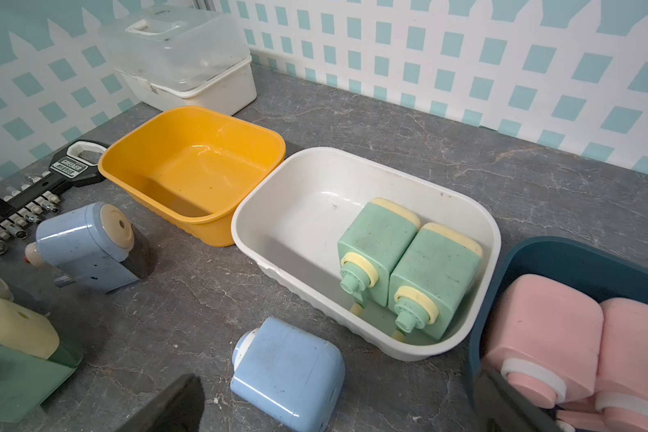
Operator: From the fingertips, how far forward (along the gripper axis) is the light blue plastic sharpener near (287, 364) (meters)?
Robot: 0.068 m forward.
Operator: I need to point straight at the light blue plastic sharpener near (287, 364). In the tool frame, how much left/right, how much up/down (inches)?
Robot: The gripper should go 1.3 in left and 2.6 in down.
